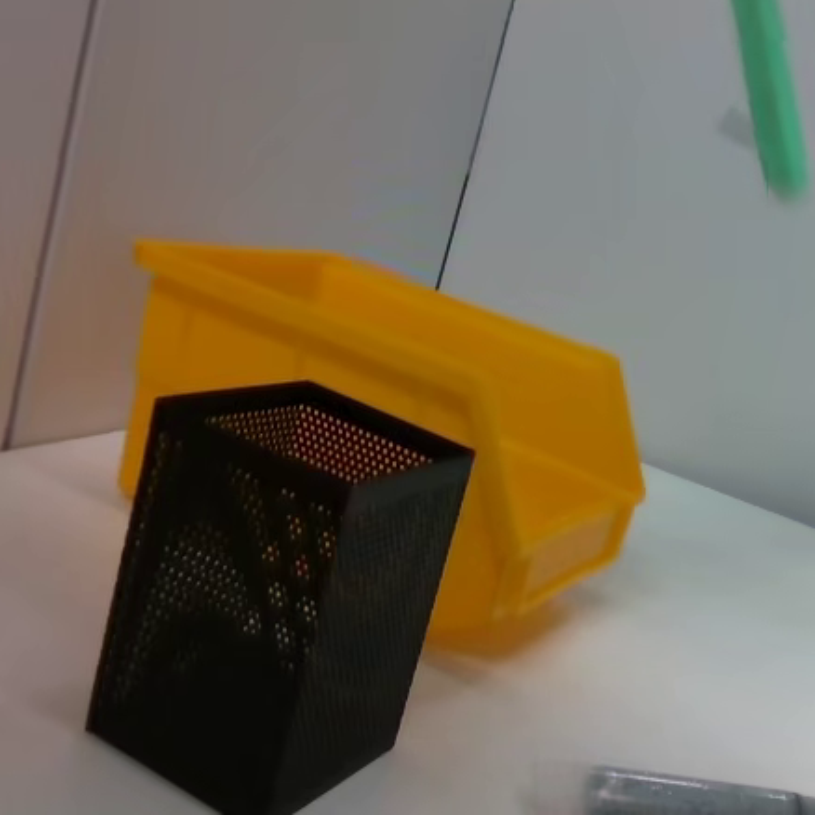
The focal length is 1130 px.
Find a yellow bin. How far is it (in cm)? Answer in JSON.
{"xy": [533, 406], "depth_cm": 57.2}
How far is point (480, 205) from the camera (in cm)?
89.3
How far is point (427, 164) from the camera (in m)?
0.83
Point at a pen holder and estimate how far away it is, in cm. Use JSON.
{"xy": [276, 592], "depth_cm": 32.3}
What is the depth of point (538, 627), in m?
0.53
